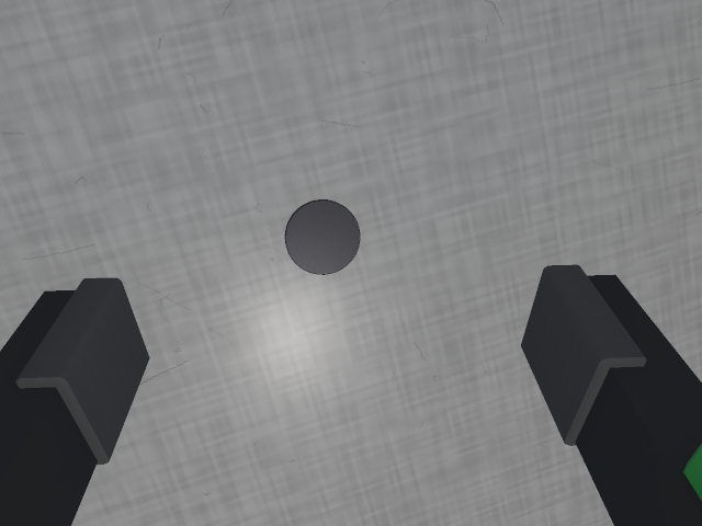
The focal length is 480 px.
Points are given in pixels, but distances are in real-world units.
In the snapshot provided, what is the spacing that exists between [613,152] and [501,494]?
10.1 centimetres

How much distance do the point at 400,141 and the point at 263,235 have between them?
0.040 metres

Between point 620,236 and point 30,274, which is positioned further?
point 620,236

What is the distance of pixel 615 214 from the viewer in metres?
0.129

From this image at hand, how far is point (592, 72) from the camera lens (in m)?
0.121

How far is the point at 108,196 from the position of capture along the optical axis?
0.107 meters

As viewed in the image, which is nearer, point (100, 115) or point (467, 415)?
point (100, 115)

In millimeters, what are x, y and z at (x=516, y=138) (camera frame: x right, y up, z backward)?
(41, 31, -121)

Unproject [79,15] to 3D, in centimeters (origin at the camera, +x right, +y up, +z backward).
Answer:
(-5.6, 5.1, -10.0)

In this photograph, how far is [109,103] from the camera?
104 mm

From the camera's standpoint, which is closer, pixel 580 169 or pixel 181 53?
pixel 181 53

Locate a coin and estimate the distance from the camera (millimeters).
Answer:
(323, 237), 115 millimeters

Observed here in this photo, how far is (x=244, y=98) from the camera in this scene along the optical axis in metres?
0.108

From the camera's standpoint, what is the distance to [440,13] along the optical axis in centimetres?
11.2

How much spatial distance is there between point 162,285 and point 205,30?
5.8 centimetres

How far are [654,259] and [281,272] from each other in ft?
0.338

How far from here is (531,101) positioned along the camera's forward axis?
0.119 metres

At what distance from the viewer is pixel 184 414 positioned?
0.120m
